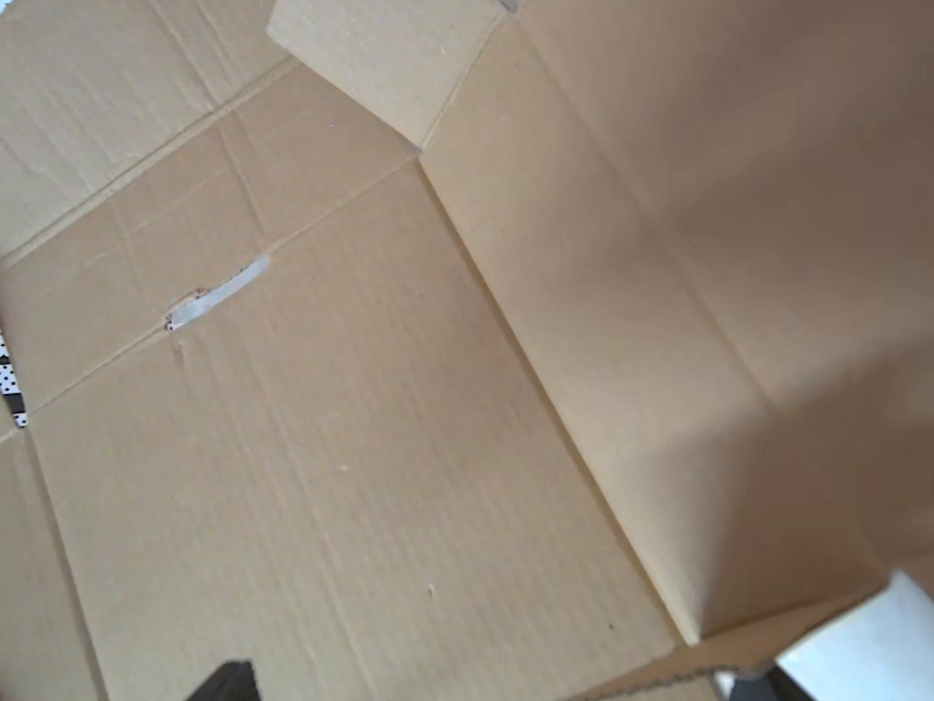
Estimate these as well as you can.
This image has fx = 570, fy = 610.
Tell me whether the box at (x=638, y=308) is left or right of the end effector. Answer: Right.
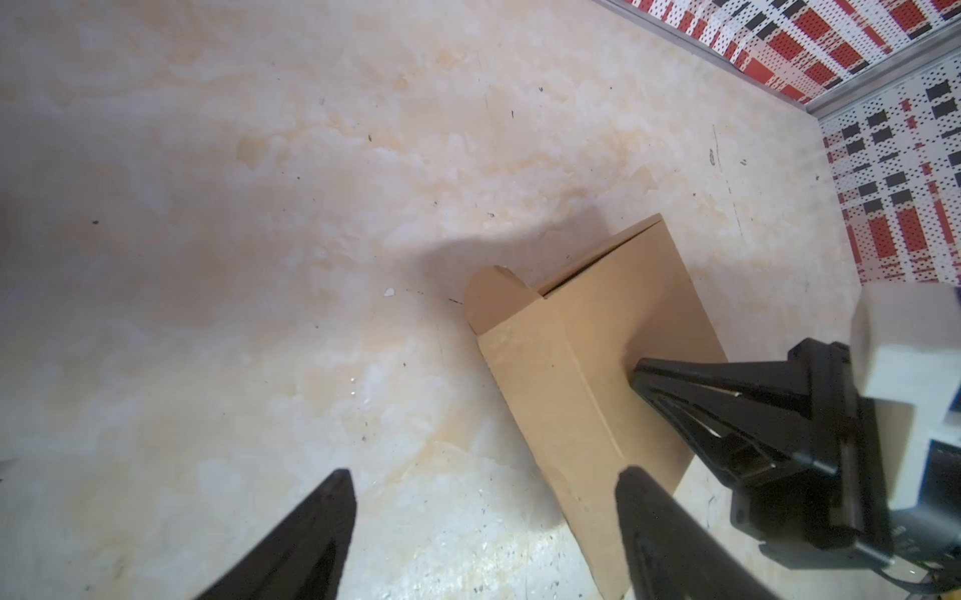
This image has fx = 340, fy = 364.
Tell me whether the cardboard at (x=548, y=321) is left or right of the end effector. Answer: Right.
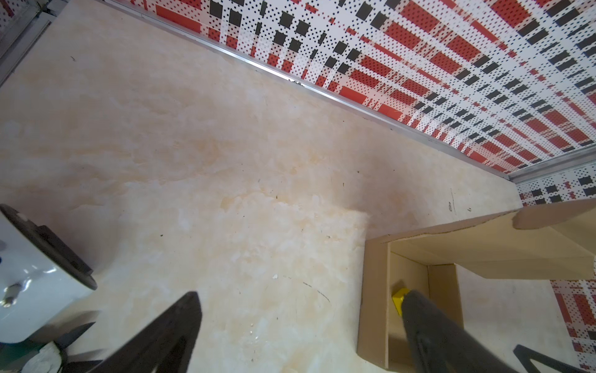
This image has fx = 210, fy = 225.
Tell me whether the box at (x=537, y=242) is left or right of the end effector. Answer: Right.
